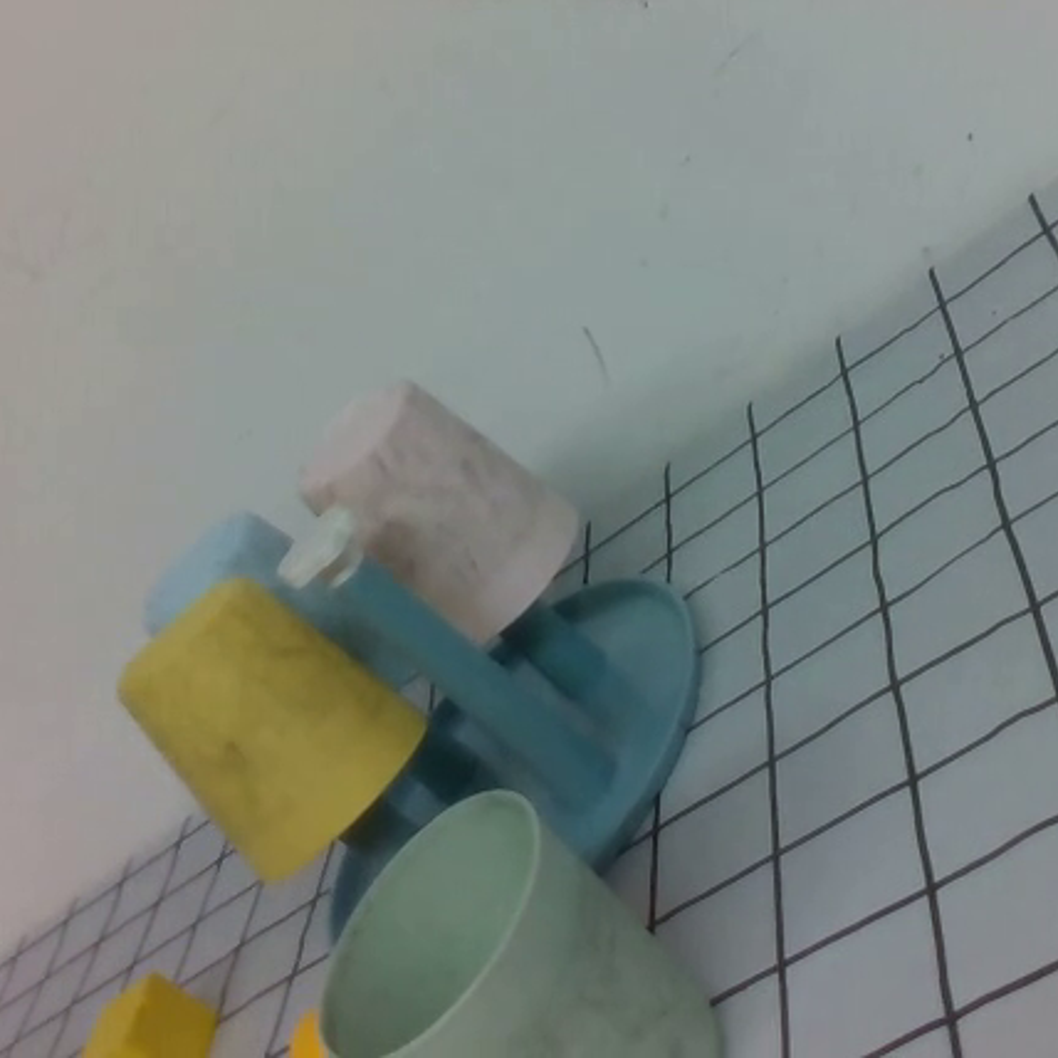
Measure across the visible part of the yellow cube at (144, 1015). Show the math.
True size ≈ 4.7 cm
Endpoints: (100, 1015), (216, 1015)
Size in the image = 216 − 100 = 116 px
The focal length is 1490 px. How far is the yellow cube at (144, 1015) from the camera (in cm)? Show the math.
Distance from the camera = focal length × true size ÷ size in the image = 1490 × 4.7 ÷ 116 = 60.4 cm
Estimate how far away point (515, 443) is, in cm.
66.5
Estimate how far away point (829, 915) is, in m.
0.393
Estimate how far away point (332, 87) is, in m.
0.579
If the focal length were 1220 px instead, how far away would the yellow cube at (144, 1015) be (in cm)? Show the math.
Distance from the camera = focal length × true size ÷ size in the image = 1220 × 4.7 ÷ 116 = 49.4 cm
